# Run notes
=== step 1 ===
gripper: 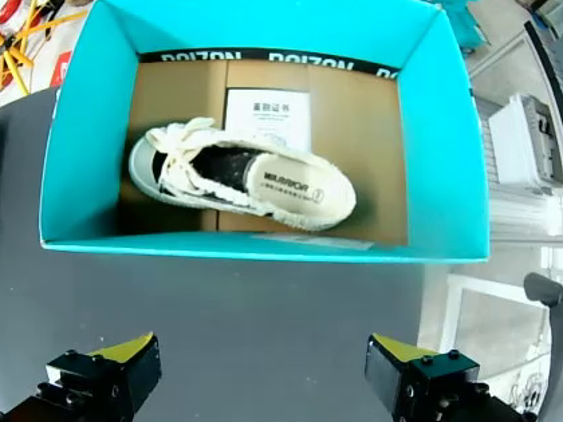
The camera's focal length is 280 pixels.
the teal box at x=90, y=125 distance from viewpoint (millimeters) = 250
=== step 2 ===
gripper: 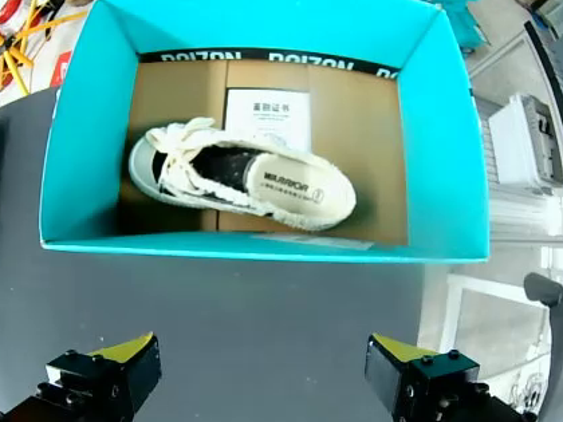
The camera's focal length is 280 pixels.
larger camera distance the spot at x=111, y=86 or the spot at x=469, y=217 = spot at x=111, y=86
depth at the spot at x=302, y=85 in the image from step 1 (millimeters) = 366
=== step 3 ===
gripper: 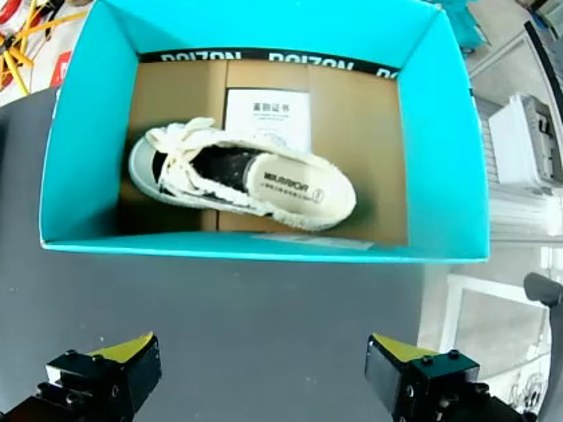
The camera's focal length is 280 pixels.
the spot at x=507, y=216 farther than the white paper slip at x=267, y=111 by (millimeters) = 172
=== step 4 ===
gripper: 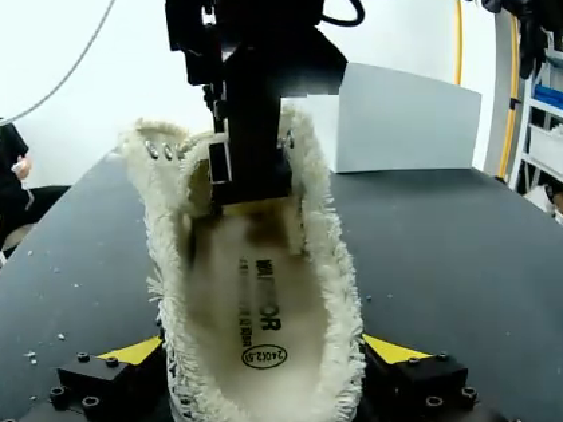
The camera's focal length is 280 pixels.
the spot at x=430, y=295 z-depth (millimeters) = 153
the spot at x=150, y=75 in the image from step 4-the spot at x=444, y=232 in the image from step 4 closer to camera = spot at x=444, y=232 in the image from step 4
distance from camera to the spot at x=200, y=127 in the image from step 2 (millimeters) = 275
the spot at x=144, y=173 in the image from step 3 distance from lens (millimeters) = 288
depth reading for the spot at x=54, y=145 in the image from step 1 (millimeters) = 192
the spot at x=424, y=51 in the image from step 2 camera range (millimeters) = 288
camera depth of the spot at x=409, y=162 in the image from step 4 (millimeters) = 379
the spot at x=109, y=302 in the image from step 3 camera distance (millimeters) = 322
